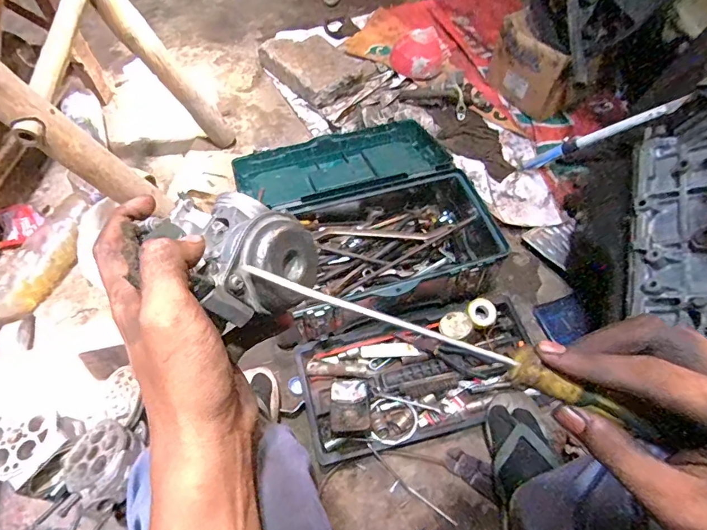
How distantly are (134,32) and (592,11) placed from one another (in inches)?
37.63

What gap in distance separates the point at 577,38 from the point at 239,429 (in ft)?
3.787

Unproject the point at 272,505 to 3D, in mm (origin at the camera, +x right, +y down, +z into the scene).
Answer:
(-49, 143, 264)

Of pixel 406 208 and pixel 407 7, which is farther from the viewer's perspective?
pixel 407 7

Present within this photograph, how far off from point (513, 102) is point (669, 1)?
363 mm

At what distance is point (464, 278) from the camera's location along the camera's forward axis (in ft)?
2.642

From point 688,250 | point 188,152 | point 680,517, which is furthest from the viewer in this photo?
point 188,152

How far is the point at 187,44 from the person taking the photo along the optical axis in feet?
4.262

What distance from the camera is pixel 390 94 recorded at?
118.4cm

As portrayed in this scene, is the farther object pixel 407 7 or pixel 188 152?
pixel 407 7

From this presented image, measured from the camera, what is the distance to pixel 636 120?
3.111 ft

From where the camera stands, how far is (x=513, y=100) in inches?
46.24

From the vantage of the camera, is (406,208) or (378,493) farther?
(406,208)

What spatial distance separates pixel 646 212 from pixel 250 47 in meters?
1.105

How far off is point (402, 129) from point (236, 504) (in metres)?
0.981

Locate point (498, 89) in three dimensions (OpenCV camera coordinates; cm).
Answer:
(38.4, -46.5, 119.2)

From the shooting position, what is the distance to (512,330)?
85.4 cm

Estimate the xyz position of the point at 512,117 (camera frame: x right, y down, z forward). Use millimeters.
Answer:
(411, -383, 1170)

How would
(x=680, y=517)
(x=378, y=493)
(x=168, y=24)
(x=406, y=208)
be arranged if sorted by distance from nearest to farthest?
1. (x=680, y=517)
2. (x=378, y=493)
3. (x=406, y=208)
4. (x=168, y=24)

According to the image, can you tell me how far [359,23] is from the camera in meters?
1.342

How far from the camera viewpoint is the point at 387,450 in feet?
2.483

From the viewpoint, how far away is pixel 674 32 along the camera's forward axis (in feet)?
3.084

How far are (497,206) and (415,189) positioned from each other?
0.697 feet
